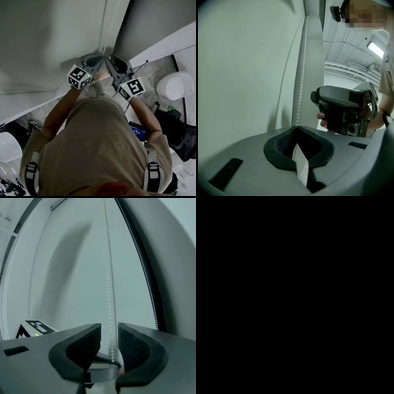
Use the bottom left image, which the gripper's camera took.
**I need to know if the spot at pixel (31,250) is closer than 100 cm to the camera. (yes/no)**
Yes.

